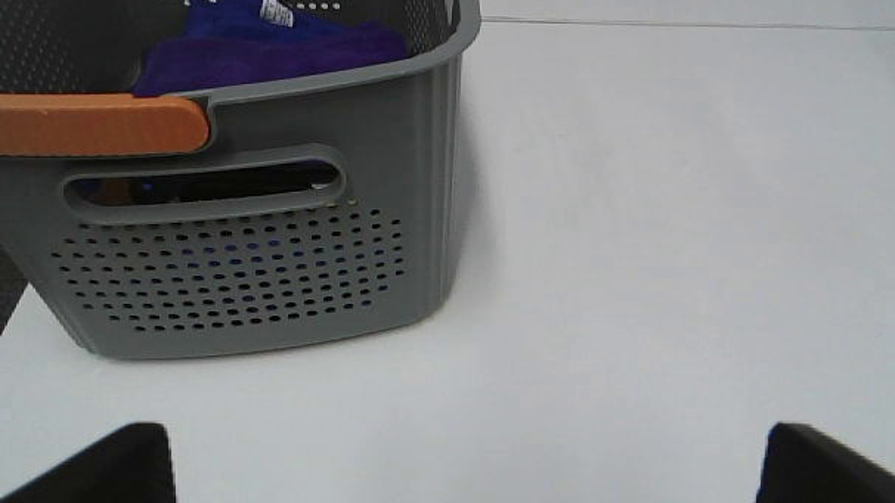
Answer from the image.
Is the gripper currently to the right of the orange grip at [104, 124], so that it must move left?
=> Yes
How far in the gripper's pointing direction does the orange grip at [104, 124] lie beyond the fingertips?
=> Roughly 175 millimetres ahead of the tips.
